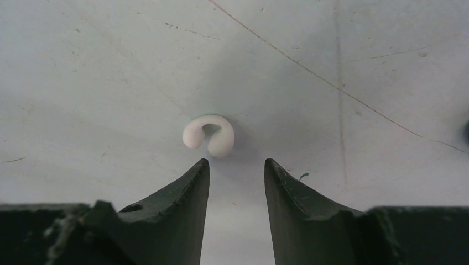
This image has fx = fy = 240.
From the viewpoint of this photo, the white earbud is 0.137 meters away.
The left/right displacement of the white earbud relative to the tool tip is 0.008 meters left.
